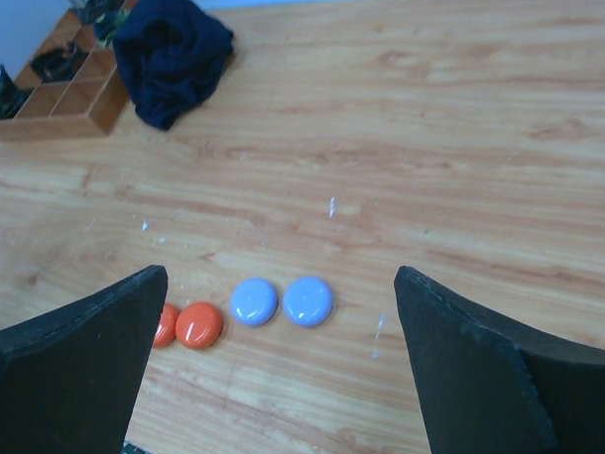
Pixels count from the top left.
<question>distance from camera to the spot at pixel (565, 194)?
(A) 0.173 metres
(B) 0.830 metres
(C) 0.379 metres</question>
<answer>C</answer>
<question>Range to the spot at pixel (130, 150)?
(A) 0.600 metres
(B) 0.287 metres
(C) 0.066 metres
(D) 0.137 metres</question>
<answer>A</answer>
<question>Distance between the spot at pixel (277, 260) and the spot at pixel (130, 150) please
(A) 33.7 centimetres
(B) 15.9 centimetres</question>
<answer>A</answer>
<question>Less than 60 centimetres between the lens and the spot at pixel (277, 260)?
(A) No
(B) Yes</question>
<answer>B</answer>
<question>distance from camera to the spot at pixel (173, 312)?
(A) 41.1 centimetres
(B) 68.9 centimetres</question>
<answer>A</answer>
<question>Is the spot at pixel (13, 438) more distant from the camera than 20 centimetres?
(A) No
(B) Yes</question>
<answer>A</answer>
